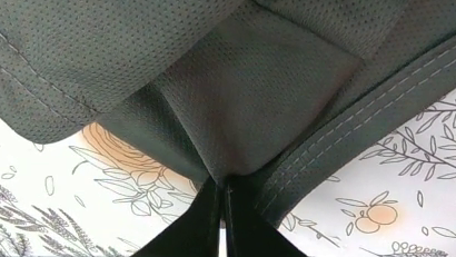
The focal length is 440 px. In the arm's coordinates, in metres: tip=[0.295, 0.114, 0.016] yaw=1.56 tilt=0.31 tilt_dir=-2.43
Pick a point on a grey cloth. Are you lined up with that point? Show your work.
Grey cloth: at (206, 6)
Going straight down, the gripper lands at: (226, 173)
Gap right in the image ≈ 0.003 m
Gap up in the image ≈ 0.073 m
Image right, in the arm's axes = (cos(yaw), sin(yaw)) = (cos(1.56), sin(1.56)) = (0.011, 1.000)
Image up, in the arm's axes = (-sin(yaw), cos(yaw)) = (-1.000, 0.011)
Move = gap right * image right + gap up * image up = 0.003 * (0.011, 1.000) + 0.073 * (-1.000, 0.011) = (-0.073, 0.004) m
Goal = tip + move = (0.295, 0.114) + (-0.073, 0.004) = (0.222, 0.118) m
Length of the move = sqrt((-0.073)^2 + 0.004^2) = 0.073 m
Lined up (within 0.02 m)? 0.073 >= 0.02, so no
